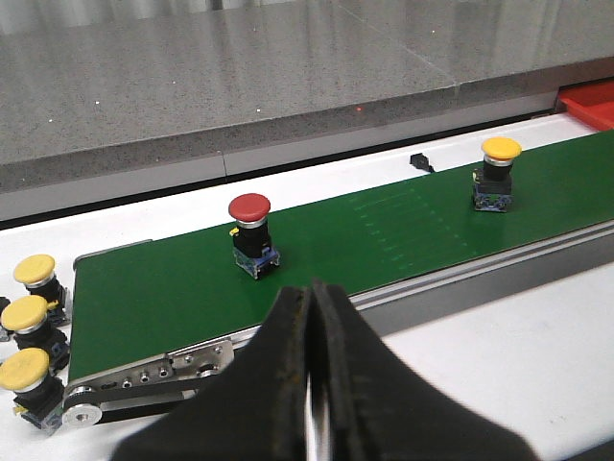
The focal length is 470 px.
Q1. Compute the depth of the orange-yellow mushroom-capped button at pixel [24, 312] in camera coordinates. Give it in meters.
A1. It's roughly 0.424 m from the lens.

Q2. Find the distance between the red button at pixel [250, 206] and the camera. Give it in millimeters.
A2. It's roughly 417 mm from the lens.

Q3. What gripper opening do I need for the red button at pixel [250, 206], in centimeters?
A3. roughly 3.7 cm

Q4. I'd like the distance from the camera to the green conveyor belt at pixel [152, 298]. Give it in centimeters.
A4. The depth is 43.7 cm.

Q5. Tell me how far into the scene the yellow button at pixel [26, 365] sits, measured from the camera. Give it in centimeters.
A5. I'd estimate 38.0 cm.

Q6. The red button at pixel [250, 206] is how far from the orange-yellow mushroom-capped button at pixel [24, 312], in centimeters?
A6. Roughly 22.2 cm in a straight line.

